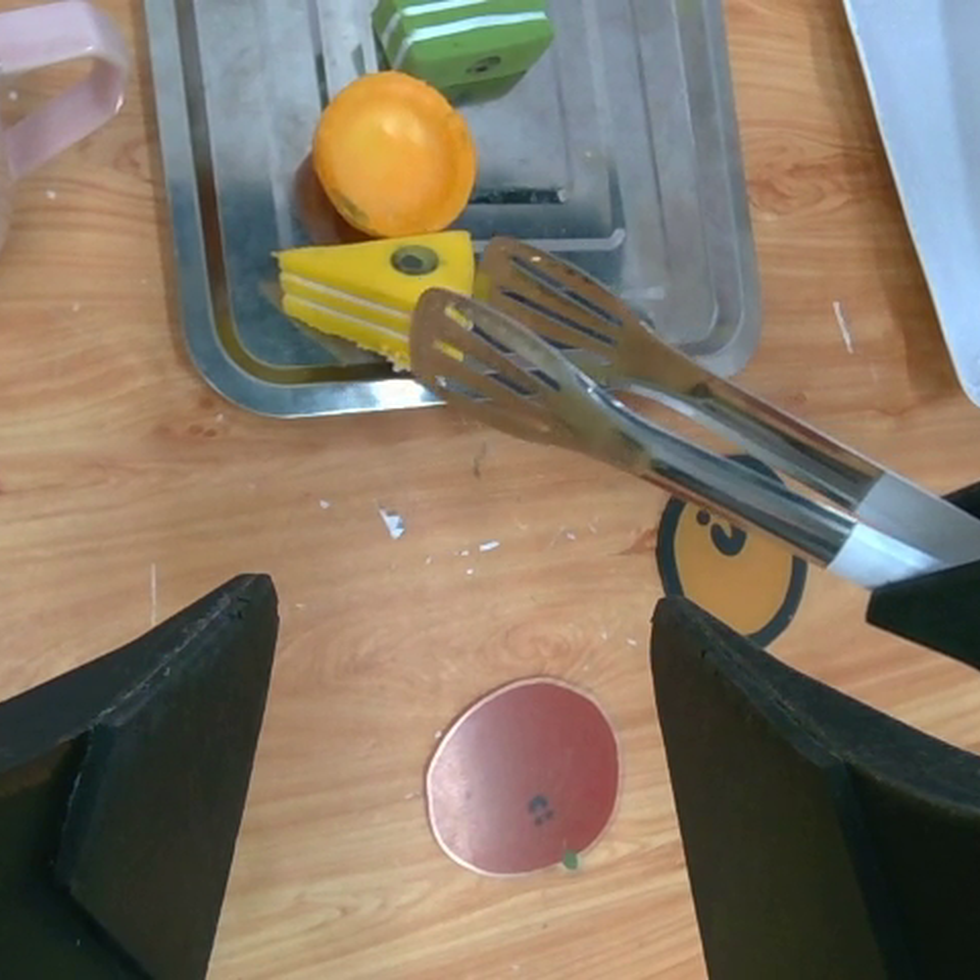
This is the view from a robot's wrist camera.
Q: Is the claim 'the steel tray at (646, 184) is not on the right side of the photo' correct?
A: no
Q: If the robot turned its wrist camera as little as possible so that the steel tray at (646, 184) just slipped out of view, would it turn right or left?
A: left
